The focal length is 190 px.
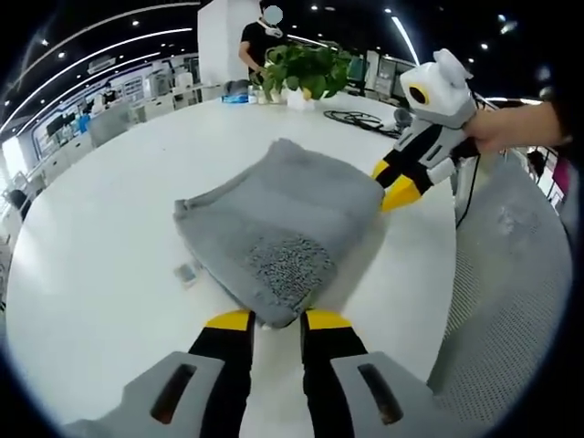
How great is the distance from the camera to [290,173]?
22.0 centimetres

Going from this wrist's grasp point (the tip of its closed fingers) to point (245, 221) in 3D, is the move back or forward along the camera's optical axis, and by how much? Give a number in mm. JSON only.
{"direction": "forward", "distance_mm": 46}

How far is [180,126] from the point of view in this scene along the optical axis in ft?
1.718

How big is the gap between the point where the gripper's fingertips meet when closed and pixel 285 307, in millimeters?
21

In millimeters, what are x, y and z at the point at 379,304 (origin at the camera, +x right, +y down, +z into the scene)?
(85, 74, 149)

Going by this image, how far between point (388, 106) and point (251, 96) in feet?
3.709

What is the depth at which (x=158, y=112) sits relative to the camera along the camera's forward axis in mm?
1785

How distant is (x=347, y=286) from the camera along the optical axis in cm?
16.2

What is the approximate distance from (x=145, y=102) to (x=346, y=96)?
2412mm

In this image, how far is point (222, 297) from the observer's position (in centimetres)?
15.1

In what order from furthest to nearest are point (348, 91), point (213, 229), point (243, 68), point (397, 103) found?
point (397, 103) → point (243, 68) → point (348, 91) → point (213, 229)

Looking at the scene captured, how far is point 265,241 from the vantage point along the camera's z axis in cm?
14.6

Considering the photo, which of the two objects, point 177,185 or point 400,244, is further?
point 177,185

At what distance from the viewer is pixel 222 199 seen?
0.684 ft

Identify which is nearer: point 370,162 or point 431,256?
point 431,256

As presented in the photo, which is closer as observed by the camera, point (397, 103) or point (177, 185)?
point (177, 185)

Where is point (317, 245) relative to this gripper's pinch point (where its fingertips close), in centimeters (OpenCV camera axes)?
(2.6, -3.3, 1.5)

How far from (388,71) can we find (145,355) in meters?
7.049

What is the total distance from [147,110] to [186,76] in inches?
42.96

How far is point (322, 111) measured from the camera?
0.646 m

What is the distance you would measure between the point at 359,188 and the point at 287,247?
0.346 ft

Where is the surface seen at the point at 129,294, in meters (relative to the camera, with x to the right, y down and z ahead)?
(-0.158, 0.073, 0.138)

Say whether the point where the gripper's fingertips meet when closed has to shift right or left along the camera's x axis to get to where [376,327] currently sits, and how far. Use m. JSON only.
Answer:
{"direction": "right", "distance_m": 0.080}

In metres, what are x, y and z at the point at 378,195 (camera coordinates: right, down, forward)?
(0.098, -0.028, 0.187)

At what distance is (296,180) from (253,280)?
12.9 centimetres

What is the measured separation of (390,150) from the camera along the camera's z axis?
1.361 feet

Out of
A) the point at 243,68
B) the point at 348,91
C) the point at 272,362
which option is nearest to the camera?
the point at 272,362
